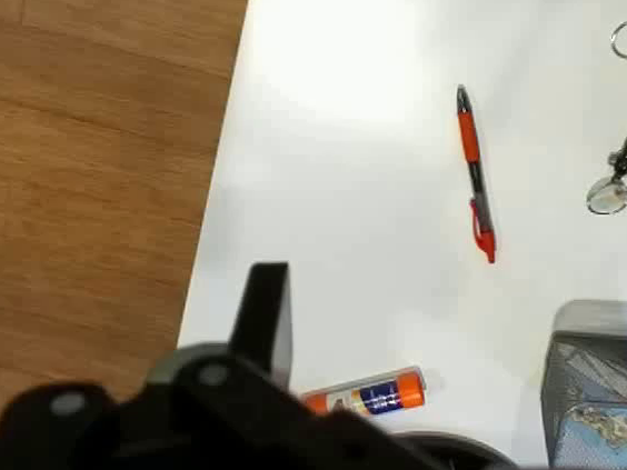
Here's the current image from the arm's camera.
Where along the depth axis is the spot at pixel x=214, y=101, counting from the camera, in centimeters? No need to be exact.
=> 139 centimeters
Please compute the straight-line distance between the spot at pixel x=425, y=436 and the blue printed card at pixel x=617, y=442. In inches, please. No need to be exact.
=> 8 inches
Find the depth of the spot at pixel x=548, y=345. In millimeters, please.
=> 655 millimeters
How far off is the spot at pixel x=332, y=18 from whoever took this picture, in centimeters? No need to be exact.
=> 55 centimeters
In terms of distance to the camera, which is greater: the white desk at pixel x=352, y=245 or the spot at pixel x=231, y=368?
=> the white desk at pixel x=352, y=245
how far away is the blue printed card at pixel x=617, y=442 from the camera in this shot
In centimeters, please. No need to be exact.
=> 55 centimeters
